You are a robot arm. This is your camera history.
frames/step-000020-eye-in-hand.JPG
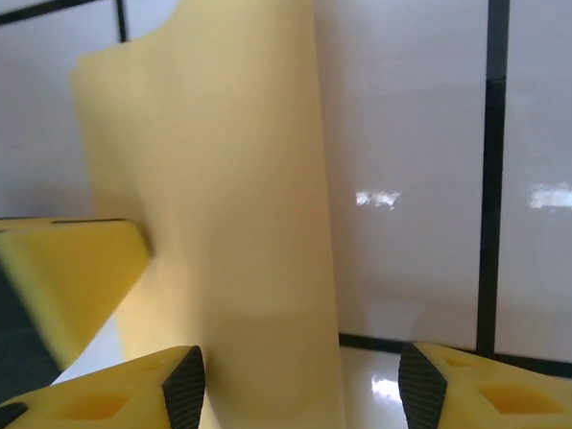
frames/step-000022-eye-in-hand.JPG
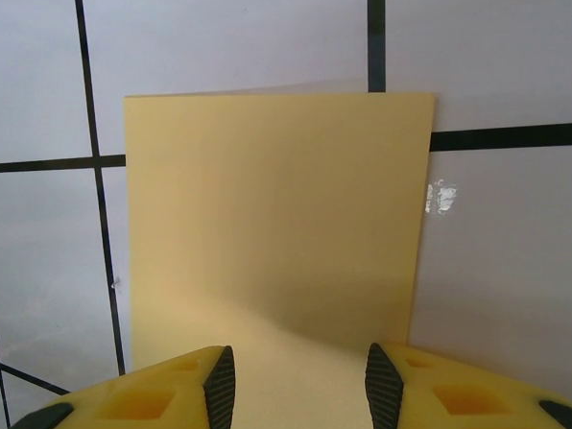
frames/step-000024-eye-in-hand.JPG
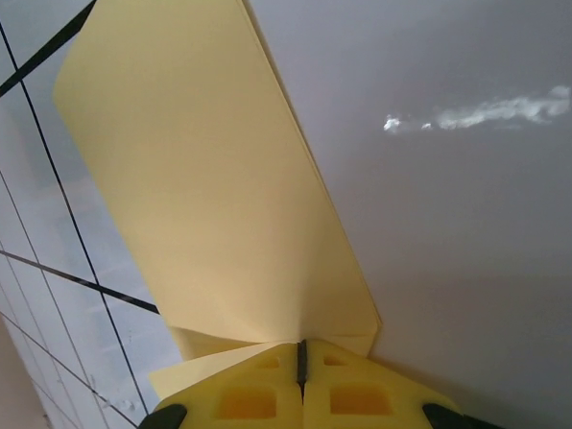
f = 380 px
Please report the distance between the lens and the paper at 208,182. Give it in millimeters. roughly 97 mm
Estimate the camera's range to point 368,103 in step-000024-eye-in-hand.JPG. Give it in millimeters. roughly 63 mm
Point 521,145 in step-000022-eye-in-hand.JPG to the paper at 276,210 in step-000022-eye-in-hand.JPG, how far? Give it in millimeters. roughly 57 mm
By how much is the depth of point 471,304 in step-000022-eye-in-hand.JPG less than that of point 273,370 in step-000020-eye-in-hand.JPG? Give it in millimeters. 23 mm
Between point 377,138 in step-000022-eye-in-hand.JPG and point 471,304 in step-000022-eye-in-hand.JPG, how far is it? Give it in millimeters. roughly 41 mm
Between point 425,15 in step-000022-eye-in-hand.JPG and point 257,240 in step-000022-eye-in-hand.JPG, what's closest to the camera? point 425,15 in step-000022-eye-in-hand.JPG
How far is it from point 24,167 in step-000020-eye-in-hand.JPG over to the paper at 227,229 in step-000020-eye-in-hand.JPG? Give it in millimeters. roughly 92 mm
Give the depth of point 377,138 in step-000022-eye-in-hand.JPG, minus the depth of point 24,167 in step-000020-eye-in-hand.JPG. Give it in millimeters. -56 mm
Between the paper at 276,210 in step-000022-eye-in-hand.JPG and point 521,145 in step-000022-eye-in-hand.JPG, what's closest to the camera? point 521,145 in step-000022-eye-in-hand.JPG
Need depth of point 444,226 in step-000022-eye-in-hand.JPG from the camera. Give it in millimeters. roughly 80 mm
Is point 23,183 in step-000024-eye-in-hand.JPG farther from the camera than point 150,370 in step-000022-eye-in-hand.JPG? yes
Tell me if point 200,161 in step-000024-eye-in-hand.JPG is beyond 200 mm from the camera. no
